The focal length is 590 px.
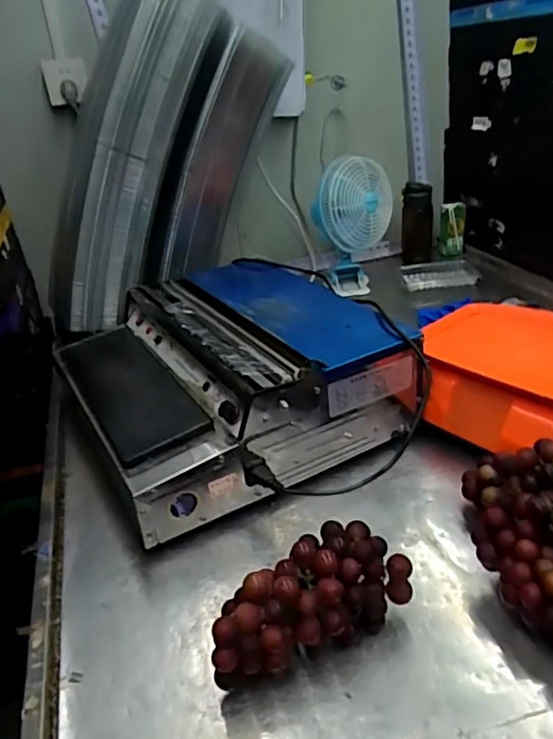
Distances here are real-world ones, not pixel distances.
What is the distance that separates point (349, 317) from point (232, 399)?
249 millimetres

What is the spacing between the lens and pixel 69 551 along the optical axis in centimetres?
80.7

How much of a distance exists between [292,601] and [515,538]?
0.242 meters

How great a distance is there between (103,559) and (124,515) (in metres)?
0.076

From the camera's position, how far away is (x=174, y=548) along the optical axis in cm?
77.7

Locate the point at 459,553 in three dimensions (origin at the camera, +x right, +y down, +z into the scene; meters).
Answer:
(0.223, 0.224, 0.719)

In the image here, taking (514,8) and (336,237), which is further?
(336,237)

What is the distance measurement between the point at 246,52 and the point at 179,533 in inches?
34.57

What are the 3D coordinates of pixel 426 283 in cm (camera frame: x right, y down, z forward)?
(38.6, -22.1, 152.2)

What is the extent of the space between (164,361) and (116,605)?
1.411ft

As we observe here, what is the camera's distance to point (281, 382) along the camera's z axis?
2.582ft

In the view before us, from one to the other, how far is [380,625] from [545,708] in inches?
6.38

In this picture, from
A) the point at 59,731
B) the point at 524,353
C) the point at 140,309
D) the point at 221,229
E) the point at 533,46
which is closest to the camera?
the point at 59,731

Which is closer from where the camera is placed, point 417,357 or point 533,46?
point 417,357

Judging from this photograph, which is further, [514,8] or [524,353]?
[514,8]

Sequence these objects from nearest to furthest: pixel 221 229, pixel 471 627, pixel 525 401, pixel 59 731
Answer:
pixel 59 731 → pixel 471 627 → pixel 525 401 → pixel 221 229

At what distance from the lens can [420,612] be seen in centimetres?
64.0

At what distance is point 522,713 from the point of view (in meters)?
0.526

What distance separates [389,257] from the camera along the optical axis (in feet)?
5.903

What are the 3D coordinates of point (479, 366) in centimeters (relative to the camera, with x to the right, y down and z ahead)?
(31.8, -0.5, 92.6)

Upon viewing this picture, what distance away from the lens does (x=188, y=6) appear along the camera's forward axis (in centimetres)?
113.3

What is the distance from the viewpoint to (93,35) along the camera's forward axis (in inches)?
70.89

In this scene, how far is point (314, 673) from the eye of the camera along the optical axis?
0.586 metres
